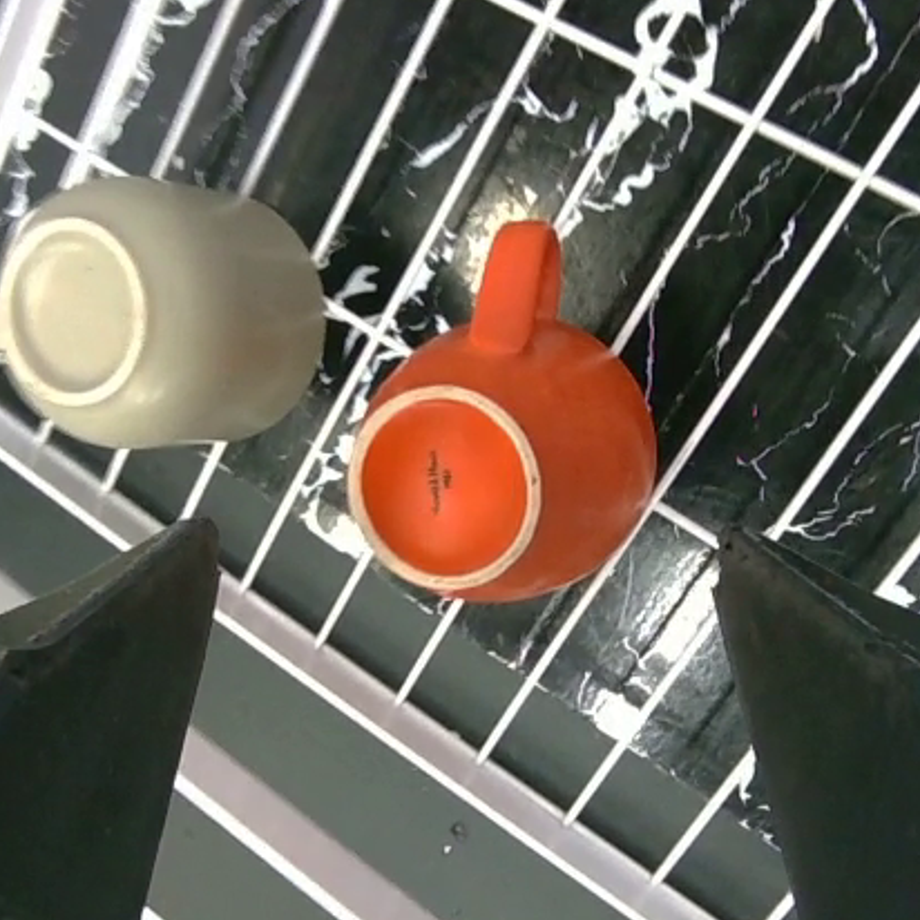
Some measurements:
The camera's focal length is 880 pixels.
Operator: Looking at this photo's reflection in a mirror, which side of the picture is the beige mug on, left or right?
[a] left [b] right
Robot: b
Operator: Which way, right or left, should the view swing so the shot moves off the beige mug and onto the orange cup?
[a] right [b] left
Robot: a
